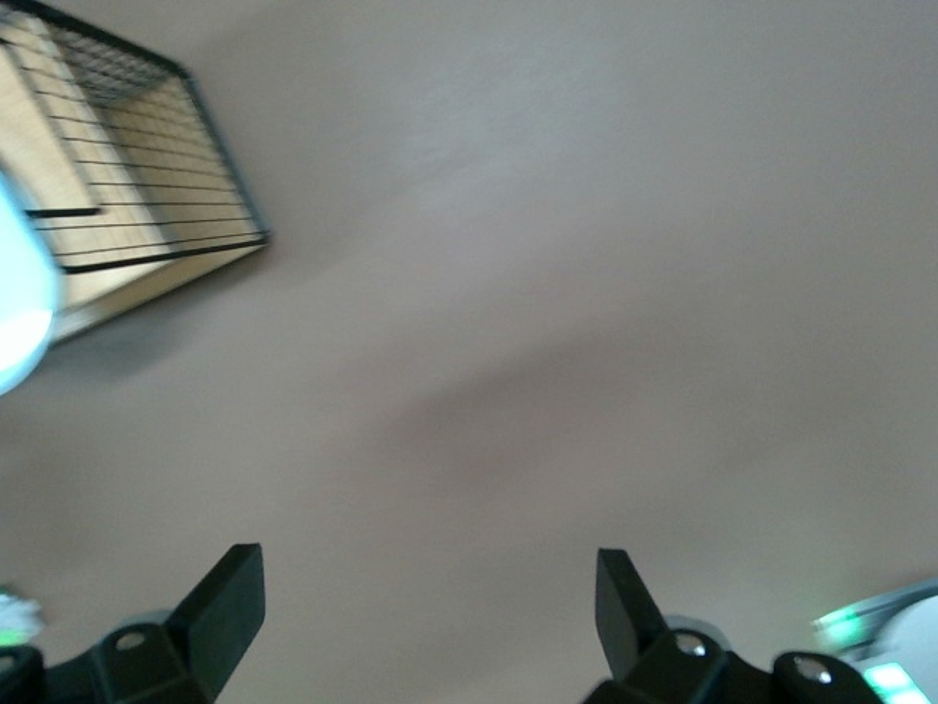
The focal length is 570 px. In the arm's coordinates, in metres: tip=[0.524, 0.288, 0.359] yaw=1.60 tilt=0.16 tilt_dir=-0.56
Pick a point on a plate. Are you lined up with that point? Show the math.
Plate: pixel (16, 314)
Where the gripper would land: (492, 320)
Gap right in the image ≈ -0.302 m
Gap up in the image ≈ 0.036 m
Image right, in the arm's axes = (cos(yaw), sin(yaw)) = (cos(1.60), sin(1.60)) = (-0.029, 1.000)
Image up, in the arm's axes = (-sin(yaw), cos(yaw)) = (-1.000, -0.029)
Move = gap right · image right + gap up · image up = -0.302 · (-0.029, 1.000) + 0.036 · (-1.000, -0.029) = (-0.027, -0.303) m
Target = tip + move = (0.524, 0.288) + (-0.027, -0.303) = (0.497, -0.015) m
Distance to move = √((-0.027)² + (-0.303)²) = 0.304 m
Lined up (within 0.02 m)? 0.304 ≥ 0.02, so no
